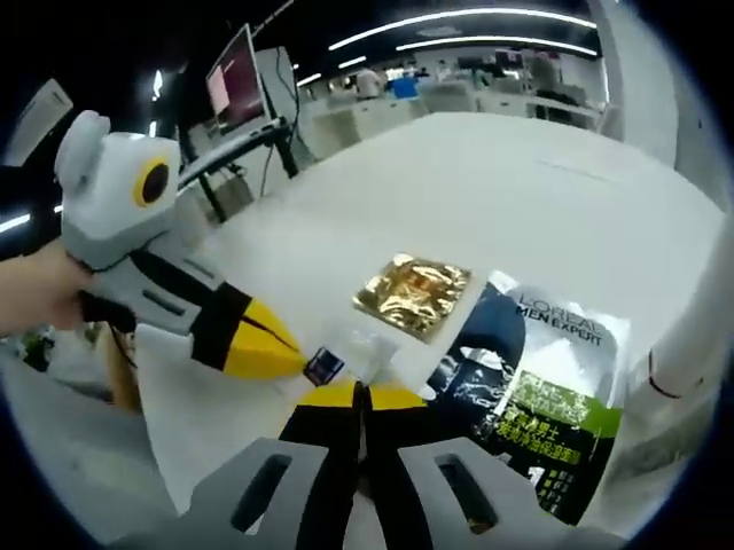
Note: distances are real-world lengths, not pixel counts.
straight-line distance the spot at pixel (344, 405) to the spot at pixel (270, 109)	20.0 inches
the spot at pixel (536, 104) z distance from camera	49.4 inches
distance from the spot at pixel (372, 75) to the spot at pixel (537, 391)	180.8 inches
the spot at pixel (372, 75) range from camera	121.5 inches
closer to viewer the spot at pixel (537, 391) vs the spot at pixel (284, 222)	the spot at pixel (537, 391)
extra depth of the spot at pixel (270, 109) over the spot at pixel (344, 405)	11.4 inches
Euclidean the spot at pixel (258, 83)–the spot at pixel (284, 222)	12.2 inches
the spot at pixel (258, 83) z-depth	12.7 inches
